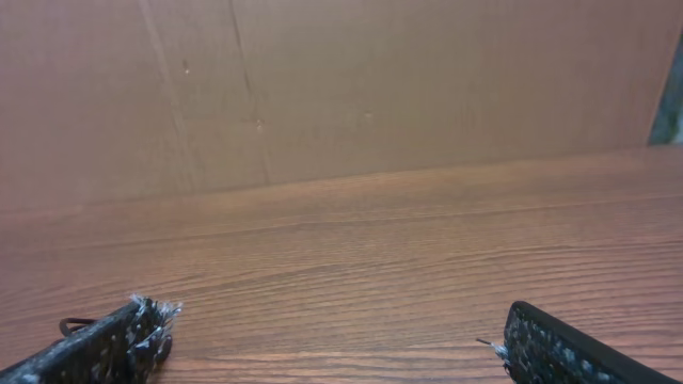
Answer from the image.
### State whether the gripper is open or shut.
The gripper is open, with its two fingers wide apart.

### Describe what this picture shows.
Two dark, frayed-looking gripper fingers reach in from the bottom corners over a mostly bare wood-grain surface, with a plain brown panel standing behind it.

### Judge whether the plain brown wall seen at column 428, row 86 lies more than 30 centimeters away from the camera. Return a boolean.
True

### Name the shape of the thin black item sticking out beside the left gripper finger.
A small loop

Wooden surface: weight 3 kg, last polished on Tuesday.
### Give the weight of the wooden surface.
3 kg

